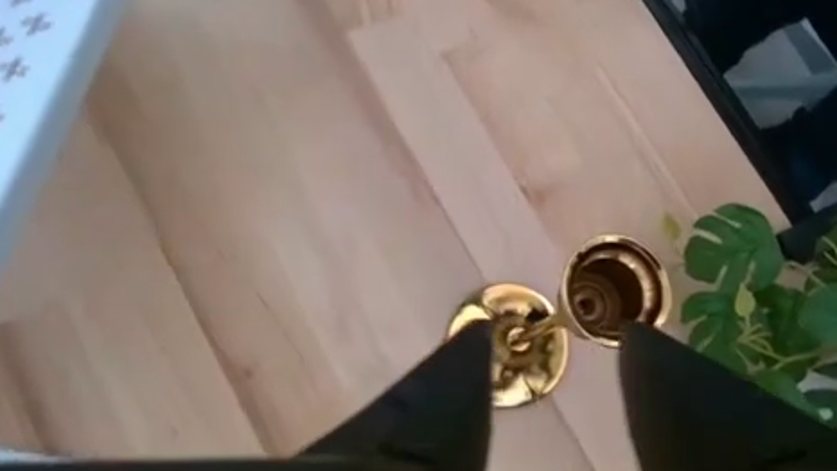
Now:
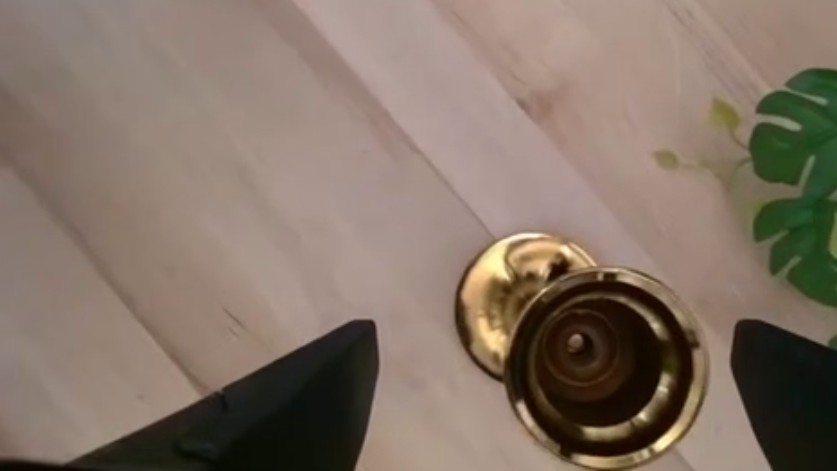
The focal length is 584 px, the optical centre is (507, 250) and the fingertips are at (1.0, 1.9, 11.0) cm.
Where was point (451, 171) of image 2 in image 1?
[463, 227]
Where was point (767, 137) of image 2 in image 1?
[698, 246]
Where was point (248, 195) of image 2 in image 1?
[302, 211]
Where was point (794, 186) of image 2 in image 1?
[712, 284]
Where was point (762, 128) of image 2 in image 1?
[695, 239]
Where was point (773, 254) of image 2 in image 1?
[693, 334]
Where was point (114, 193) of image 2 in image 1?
[193, 186]
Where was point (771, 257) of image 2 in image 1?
[691, 336]
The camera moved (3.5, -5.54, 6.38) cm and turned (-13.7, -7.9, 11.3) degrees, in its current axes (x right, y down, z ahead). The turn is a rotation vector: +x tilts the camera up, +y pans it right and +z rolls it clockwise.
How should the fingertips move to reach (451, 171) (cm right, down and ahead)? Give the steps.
Same point in image 1: (463, 227)
Lens distortion: small
Without the rotation = (463, 227) rotated by (13.7, 7.9, -11.3) degrees = (525, 85)
Parallax in y = 85 − 171 = -86 px
Pixels from centre = 85 − 250 = -165 px
Depth = (focal length × move down − pixels from centre × move ahead) / parallax = (584 × (-5.54) − (-165) × 6.38) / (-86) = (-3235.36 − (-1052.7)) / (-86) = -2182.66 / (-86) = 25.4 cm
Right of the camera = (x − centre x) × depth / focal length = (451 − 507) × 25.4 / 584 = -2.4 cm
Down from the camera = (y − centre y) × depth / focal length = (171 − 250) × 25.4 / 584 = -3.4 cm
Offset = (right, down, depth) − fingertips = (-2.4, -3.4, 25.4) − (1.0, 1.9, 11.0) = (-3.4, -5.3, 14.4) cm
Is that point where the fingertips would close? no
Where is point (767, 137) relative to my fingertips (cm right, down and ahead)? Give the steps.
Same point in image 1: (698, 246)
Lens distortion: small
Without the rotation = (698, 246) rotated by (13.7, 7.9, -11.3) degrees = (782, 49)
Parallax in y = 49 − 137 = -88 px
Pixels from centre = 49 − 250 = -201 px
Depth = (focal length × move down − pixels from centre × move ahead) / parallax = (584 × (-5.54) − (-201) × 6.38) / (-88) = (-3235.36 − (-1282.38)) / (-88) = -1952.98 / (-88) = 22.2 cm
Right of the camera = (x − centre x) × depth / focal length = (767 − 507) × 22.2 / 584 = 9.9 cm
Down from the camera = (y − centre y) × depth / focal length = (137 − 250) × 22.2 / 584 = -4.3 cm
Offset = (right, down, depth) − fingertips = (9.9, -4.3, 22.2) − (1.0, 1.9, 11.0) = (8.9, -6.2, 11.2) cm
Is that point where the fingertips would close? no
